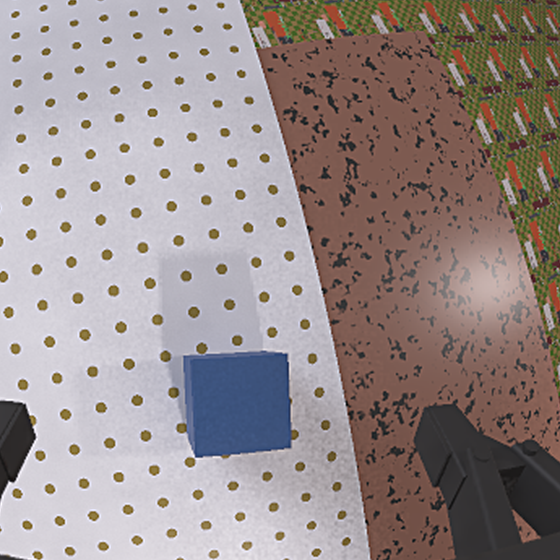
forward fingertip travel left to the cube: 52 mm
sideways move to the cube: right: 5 mm
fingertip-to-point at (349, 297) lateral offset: right: 64 mm
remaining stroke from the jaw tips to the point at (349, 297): 121 mm
